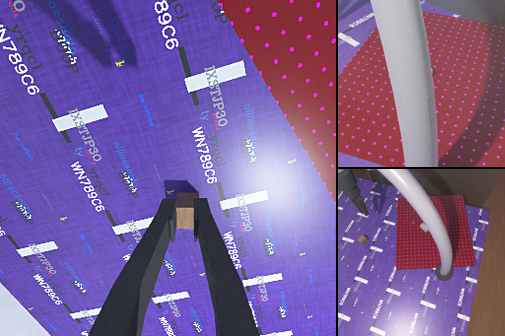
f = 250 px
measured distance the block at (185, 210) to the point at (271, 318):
34.6 cm.
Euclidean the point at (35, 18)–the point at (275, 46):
26.7 cm.
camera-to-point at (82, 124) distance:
34.4 cm.
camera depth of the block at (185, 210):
33.1 cm.
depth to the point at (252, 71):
28.9 cm.
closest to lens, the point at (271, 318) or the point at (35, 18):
The point at (35, 18).
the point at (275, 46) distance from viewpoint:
27.5 cm.
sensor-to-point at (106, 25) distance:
29.4 cm.
